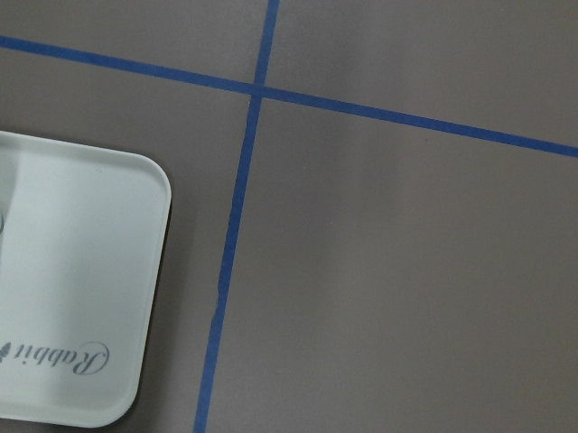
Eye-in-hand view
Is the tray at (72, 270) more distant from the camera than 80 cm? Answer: no
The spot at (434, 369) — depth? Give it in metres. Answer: Somewhere near 0.377 m.
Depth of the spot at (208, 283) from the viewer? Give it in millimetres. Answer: Roughly 362 mm from the viewpoint.
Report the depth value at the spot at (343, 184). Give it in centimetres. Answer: It's 38.1 cm away.
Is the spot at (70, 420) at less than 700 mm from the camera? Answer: yes
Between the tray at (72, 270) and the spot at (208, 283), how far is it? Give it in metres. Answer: About 0.113 m apart.
